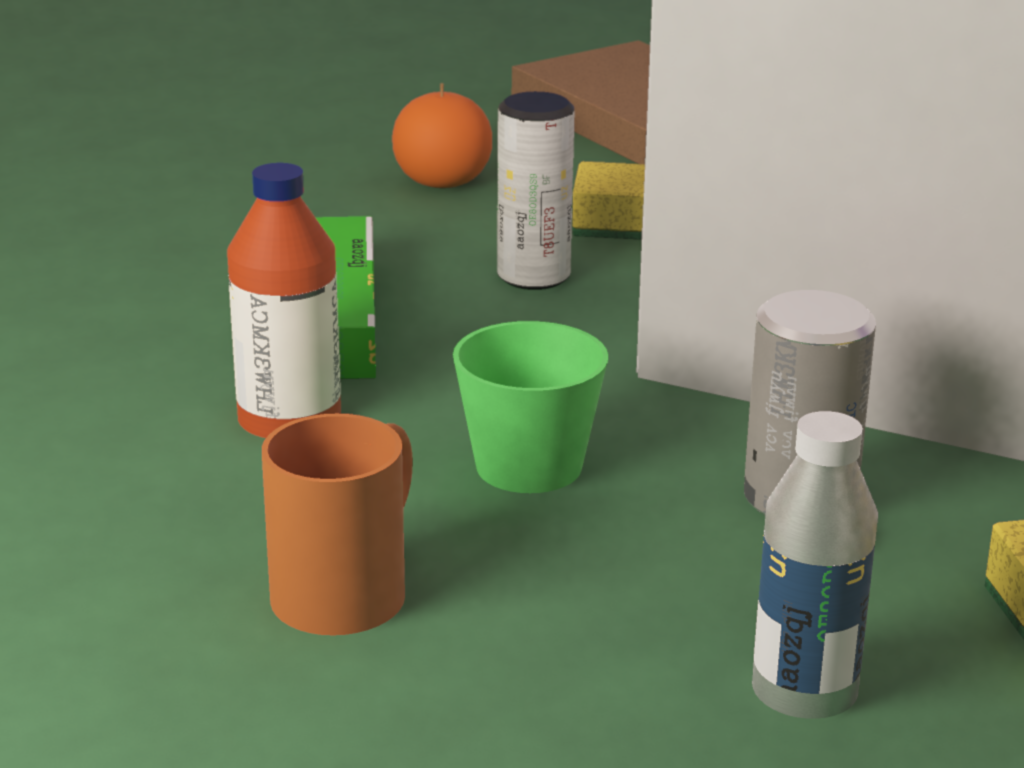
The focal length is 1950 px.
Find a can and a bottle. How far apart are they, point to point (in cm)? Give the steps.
Can: pixel (535, 189), depth ≈ 136.1 cm
Bottle: pixel (816, 574), depth ≈ 91.9 cm
Difference in the image plane ≈ 25.9 cm
Depth difference = 136.1 - 91.9 = 44.2 cm
Distance = √(difference in the image plane² + depth difference²) = √(25.9² + 44.2²) = 51.2 cm
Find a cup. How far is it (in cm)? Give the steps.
Position in the image: (530, 420)
Edges: (530, 321), (530, 492)
Size in the image = 492 - 321 = 171 px
Real size ≈ 10.7 cm
Depth = focal length · real size / size in the image = 1950 · 10.7 / 171 = 122.0 cm
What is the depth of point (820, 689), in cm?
94.9
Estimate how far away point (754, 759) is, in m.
0.928
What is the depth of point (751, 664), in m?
0.997
